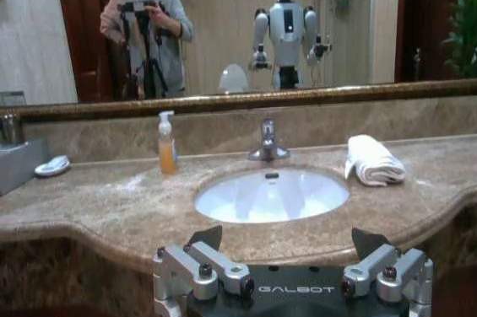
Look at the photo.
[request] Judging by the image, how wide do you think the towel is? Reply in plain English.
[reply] 14.6 cm
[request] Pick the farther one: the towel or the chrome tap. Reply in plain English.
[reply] I think the chrome tap.
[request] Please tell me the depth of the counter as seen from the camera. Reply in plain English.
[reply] 70.7 cm.
